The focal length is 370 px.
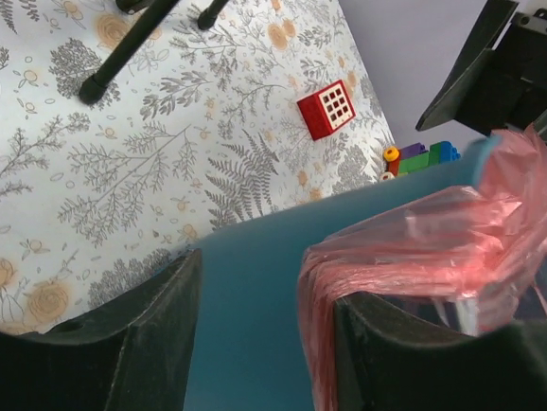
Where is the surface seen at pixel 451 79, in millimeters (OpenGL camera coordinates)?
(143, 101, -305)

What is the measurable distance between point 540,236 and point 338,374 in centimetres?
13.6

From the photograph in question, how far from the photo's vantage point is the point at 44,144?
0.285 meters

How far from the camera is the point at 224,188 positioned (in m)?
0.419

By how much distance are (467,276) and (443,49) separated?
68.3 centimetres

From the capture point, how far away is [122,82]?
0.346 meters

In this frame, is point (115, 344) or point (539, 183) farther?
point (539, 183)

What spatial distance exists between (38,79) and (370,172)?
0.540 metres

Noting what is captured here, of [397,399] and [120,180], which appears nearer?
[397,399]

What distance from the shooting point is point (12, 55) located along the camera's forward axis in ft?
0.917

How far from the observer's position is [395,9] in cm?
71.1

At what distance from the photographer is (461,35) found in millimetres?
680

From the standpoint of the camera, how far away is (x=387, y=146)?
0.758 m

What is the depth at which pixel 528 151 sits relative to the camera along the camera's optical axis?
0.625 ft

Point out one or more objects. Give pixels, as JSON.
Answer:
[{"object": "bin wall", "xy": [244, 314]}, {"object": "bag film", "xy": [433, 239]}]

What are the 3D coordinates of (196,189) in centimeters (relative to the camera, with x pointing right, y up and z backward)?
(-8.2, 1.6, -38.9)

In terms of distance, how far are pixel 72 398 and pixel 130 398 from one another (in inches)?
0.67

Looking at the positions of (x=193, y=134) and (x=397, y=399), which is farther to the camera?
(x=193, y=134)
